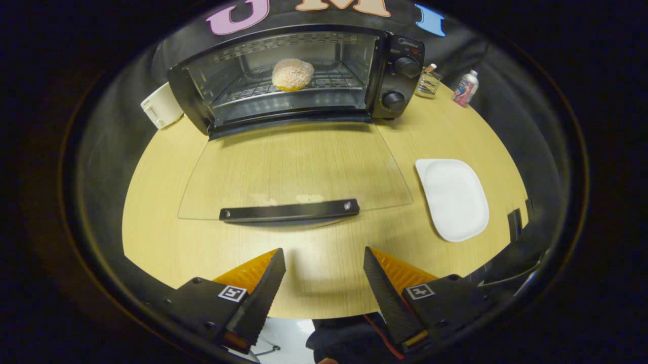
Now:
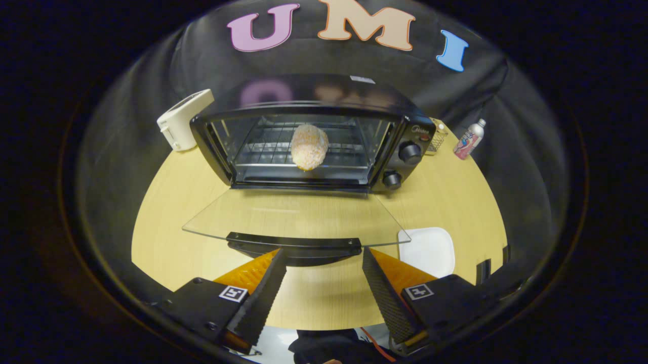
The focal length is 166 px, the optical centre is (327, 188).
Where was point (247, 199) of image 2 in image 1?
[229, 149]
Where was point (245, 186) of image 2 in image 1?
[225, 132]
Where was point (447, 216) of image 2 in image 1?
[463, 153]
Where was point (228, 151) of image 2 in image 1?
[204, 95]
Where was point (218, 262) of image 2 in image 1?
[196, 225]
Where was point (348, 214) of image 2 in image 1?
[349, 145]
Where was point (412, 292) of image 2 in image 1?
on the gripper
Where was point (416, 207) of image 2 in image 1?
[427, 139]
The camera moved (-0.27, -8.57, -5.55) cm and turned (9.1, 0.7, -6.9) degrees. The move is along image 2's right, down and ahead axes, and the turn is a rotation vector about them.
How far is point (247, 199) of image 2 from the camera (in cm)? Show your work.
Match in image 1: (229, 149)
Lens distortion: too large to triangulate
Depth by eye: about 30.9 cm
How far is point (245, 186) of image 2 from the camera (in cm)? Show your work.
Match in image 1: (225, 132)
Lens distortion: too large to triangulate
Depth by eye: about 29.0 cm
